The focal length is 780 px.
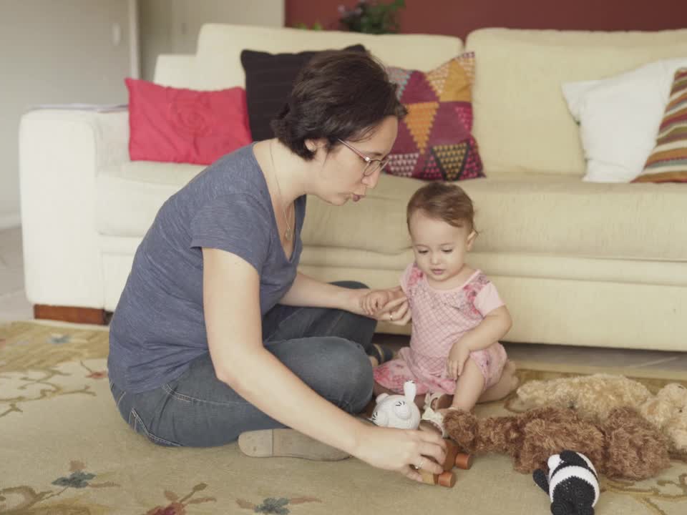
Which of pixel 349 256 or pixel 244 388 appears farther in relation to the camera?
pixel 349 256

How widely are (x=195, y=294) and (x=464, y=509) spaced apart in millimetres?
601

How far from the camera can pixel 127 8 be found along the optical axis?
5920 mm

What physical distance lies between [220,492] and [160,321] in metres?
0.33

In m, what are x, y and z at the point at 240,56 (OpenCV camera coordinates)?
(-0.37, -0.73, 2.82)

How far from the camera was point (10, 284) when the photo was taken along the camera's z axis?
120 inches

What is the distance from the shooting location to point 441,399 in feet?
5.64

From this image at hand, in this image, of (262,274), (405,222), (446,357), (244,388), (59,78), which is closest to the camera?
(244,388)

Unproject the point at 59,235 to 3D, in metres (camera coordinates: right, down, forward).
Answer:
(-0.89, -0.07, 2.48)

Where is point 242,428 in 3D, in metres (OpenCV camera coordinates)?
(-0.19, 0.32, 1.46)

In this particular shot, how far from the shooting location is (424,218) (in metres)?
1.69

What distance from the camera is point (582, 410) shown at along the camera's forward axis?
165 centimetres

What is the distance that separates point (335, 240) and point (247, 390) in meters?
1.08

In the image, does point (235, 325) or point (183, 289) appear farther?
point (183, 289)

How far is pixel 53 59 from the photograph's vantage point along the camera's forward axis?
16.1ft

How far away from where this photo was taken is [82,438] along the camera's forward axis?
1.60 metres

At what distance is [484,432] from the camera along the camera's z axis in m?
1.47

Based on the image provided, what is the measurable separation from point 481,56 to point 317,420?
81.1 inches

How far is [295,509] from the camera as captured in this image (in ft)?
4.25

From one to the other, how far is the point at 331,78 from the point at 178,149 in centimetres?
146

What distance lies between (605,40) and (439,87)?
69 cm

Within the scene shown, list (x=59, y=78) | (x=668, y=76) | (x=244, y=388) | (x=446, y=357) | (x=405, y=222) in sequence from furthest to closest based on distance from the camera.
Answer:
(x=59, y=78) → (x=668, y=76) → (x=405, y=222) → (x=446, y=357) → (x=244, y=388)

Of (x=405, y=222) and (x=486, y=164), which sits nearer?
(x=405, y=222)
